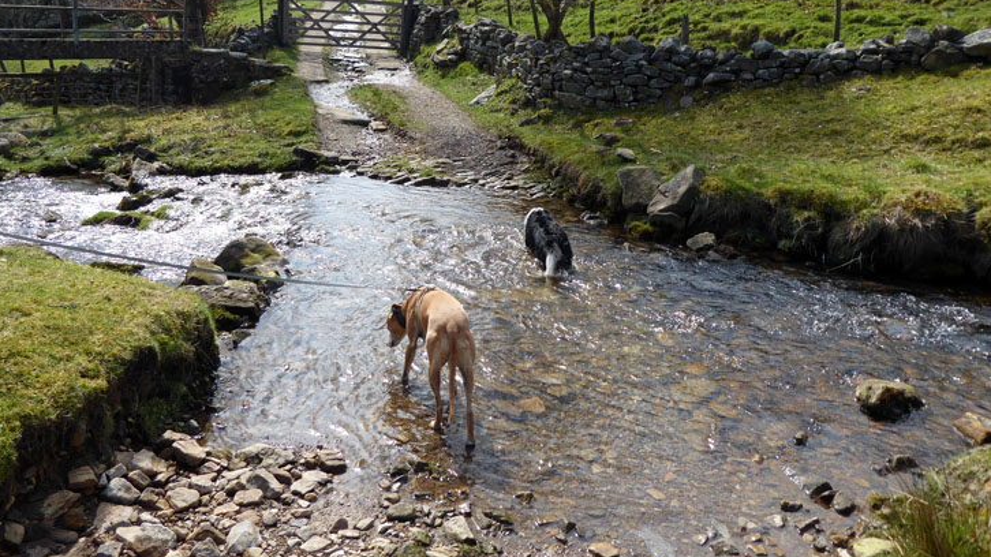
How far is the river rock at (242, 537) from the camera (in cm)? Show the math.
Edge pixels: (226, 540), (262, 540)
Actual size ≈ 27.1 cm
Size in the image = 262 − 226 = 36 px
Focal length ≈ 660 px
Depth = focal length × actual size ÷ size in the image = 660 × 27.1 ÷ 36 = 496.8 cm
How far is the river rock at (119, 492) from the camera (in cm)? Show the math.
Edge pixels: (108, 483), (136, 503)
Actual size ≈ 28.3 cm
Size in the image = √((136 − 108)² + (503 − 483)²) = 34 px
Depth = focal length × actual size ÷ size in the image = 660 × 28.3 ÷ 34 = 549.4 cm
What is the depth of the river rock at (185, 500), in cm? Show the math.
Edge pixels: (165, 499), (200, 499)
Actual size ≈ 28.6 cm
Size in the image = 200 − 165 = 35 px
Depth = focal length × actual size ÷ size in the image = 660 × 28.6 ÷ 35 = 539.3 cm
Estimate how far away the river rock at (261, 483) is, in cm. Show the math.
Edge pixels: (246, 474), (284, 492)
Actual size ≈ 36.3 cm
Size in the image = √((284 − 246)² + (492 − 474)²) = 42 px
Depth = focal length × actual size ÷ size in the image = 660 × 36.3 ÷ 42 = 570.4 cm
